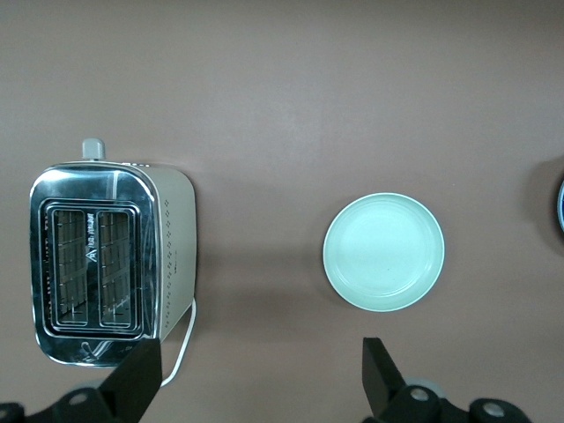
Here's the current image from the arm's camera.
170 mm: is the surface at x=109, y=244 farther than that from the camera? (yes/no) Yes
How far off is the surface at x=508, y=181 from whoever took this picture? 566 mm
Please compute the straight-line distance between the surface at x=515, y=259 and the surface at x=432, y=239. 156 mm
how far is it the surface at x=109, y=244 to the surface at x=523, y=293 657 mm
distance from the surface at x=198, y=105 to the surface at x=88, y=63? 190 mm
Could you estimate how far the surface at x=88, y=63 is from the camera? 549 mm
